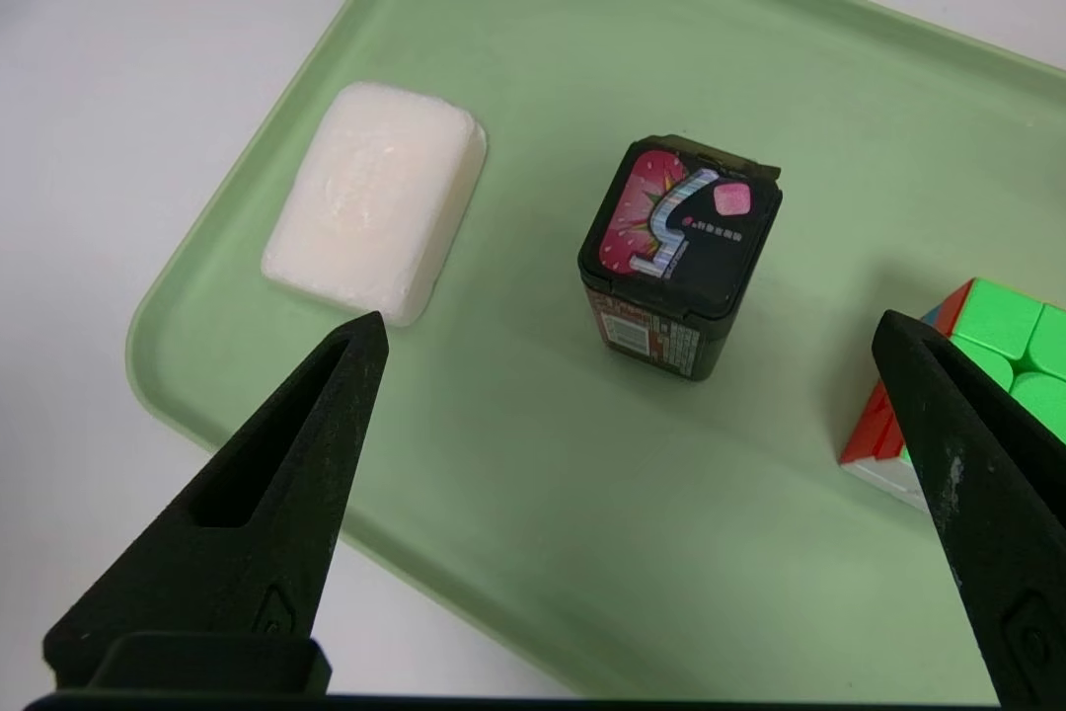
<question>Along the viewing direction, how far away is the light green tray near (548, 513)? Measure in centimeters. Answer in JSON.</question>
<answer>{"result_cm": 23}</answer>
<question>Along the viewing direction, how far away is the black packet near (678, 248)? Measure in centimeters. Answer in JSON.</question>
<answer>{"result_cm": 16}</answer>
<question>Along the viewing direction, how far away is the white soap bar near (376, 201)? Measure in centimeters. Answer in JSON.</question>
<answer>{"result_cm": 23}</answer>
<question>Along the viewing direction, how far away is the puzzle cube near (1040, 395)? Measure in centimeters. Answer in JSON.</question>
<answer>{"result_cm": 16}</answer>
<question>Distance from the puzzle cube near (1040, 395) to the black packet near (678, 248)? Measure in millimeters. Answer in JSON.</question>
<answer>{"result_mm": 100}</answer>
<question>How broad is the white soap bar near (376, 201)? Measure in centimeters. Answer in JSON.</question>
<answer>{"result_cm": 6}</answer>
